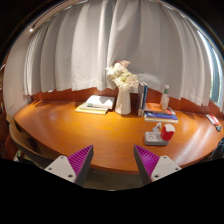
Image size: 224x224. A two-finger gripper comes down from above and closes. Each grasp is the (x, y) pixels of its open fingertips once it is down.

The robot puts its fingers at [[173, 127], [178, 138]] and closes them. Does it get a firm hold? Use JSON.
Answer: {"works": false, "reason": "misses"}

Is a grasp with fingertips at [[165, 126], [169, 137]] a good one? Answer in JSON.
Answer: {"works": true}

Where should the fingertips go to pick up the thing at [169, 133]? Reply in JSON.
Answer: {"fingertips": [[161, 128], [174, 135]]}

